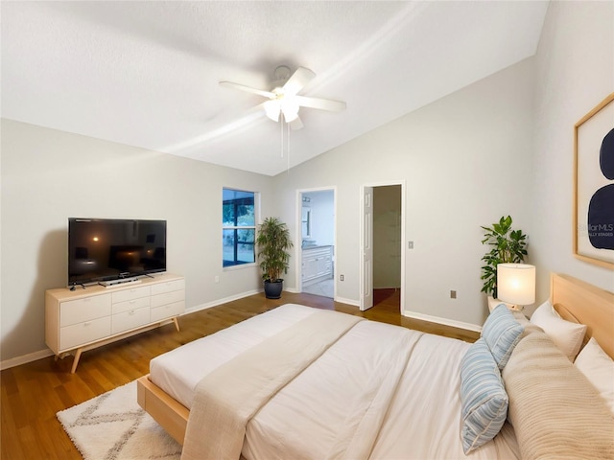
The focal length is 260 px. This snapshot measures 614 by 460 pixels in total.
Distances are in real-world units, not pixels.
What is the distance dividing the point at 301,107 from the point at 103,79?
209 centimetres

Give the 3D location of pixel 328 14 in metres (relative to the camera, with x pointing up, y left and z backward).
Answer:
(1.73, -0.17, -2.10)

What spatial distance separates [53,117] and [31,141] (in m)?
0.33

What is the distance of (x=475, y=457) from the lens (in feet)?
3.29

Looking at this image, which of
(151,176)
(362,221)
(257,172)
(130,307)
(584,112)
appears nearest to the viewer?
(584,112)

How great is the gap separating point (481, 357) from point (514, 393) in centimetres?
35

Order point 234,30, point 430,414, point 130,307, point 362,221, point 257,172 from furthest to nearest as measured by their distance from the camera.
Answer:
point 257,172 > point 362,221 > point 130,307 > point 234,30 > point 430,414

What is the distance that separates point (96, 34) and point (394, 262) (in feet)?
18.6

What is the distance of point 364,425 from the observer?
113 cm

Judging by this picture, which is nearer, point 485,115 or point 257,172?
point 485,115

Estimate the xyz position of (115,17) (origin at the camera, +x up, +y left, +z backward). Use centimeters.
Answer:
(149, 134, -183)

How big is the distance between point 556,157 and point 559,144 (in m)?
0.12

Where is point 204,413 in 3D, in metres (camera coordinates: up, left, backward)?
(-0.93, 0.52, -1.32)

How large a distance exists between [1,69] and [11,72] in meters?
0.05

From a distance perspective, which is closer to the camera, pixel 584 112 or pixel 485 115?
pixel 584 112

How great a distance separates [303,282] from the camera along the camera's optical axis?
19.3 feet

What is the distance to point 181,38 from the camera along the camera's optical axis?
2084 millimetres

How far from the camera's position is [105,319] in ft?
8.89

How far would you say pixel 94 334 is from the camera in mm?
2639

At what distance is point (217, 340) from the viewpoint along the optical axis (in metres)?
1.96

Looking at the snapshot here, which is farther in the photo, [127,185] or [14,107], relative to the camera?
[127,185]

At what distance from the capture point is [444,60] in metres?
2.87

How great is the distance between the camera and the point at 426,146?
12.4ft
